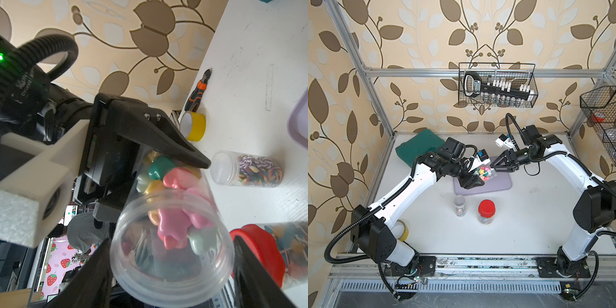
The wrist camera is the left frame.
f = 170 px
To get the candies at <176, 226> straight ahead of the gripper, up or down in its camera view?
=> up
